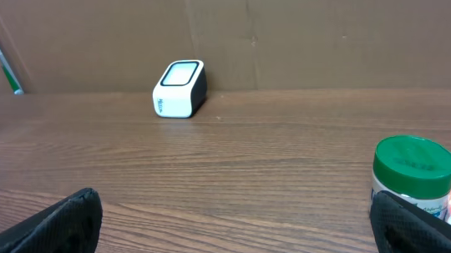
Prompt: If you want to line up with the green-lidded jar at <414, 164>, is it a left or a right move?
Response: right

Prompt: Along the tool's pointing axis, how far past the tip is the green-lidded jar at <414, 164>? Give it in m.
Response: 0.127

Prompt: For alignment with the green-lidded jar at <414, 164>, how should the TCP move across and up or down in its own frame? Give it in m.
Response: right 0.155, down 0.080

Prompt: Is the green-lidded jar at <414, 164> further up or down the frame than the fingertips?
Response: up

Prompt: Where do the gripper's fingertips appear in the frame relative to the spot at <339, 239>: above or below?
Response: above

